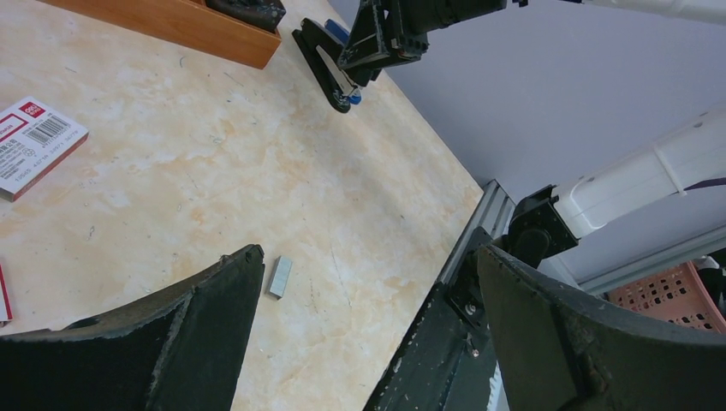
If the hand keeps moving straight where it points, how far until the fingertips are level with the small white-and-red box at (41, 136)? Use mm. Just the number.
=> 107
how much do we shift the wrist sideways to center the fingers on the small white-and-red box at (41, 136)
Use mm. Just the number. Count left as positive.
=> 215
